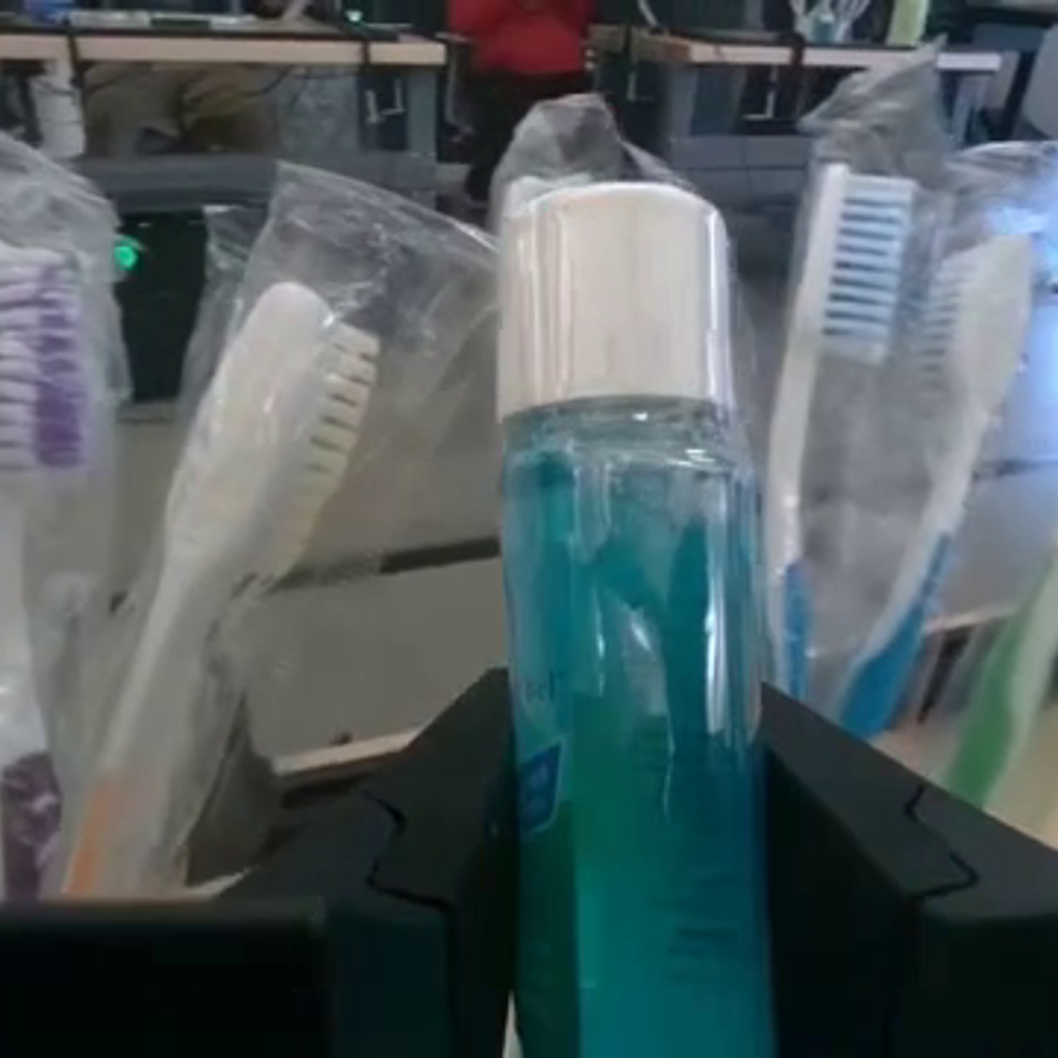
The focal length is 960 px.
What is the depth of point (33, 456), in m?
0.115
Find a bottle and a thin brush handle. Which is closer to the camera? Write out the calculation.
Bottle: pixel (627, 480), depth ≈ 8.2 cm
Thin brush handle: pixel (19, 774), depth ≈ 12.0 cm
Compare the depths: 8.2 < 12.0
Answer: bottle
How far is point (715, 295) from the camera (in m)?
0.090
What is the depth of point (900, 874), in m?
0.061
